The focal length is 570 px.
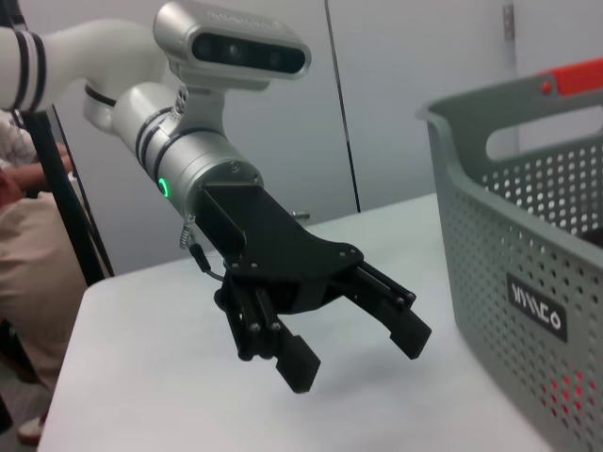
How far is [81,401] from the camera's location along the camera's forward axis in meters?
0.50

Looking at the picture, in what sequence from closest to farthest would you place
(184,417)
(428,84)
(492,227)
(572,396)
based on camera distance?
(572,396), (492,227), (184,417), (428,84)

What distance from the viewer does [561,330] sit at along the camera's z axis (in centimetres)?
30.5

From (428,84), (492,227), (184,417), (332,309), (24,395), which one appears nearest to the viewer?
(492,227)

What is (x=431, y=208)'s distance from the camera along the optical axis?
743 millimetres

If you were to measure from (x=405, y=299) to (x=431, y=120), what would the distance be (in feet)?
0.41

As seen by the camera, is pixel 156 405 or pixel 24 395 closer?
pixel 156 405

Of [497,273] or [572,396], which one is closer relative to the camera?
[572,396]

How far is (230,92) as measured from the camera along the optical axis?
31.08 inches

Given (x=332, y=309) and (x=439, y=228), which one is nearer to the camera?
(x=332, y=309)

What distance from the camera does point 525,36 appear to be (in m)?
0.71

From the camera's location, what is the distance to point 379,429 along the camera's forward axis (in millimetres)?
399

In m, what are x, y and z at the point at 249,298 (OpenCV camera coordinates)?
(-0.034, 0.041, 0.337)

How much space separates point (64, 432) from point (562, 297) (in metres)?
0.39

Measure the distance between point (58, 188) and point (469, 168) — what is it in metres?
0.79

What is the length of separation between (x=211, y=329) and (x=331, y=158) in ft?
1.22

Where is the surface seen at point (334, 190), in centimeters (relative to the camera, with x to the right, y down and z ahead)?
(4.1, -5.8, 86.7)

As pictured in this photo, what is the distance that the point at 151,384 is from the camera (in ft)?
1.65

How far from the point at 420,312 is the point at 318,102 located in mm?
397

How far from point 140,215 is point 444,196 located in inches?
21.24

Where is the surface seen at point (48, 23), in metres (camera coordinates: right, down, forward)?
(-0.329, -0.262, 0.733)

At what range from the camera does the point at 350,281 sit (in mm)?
380

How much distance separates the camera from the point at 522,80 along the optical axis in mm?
465
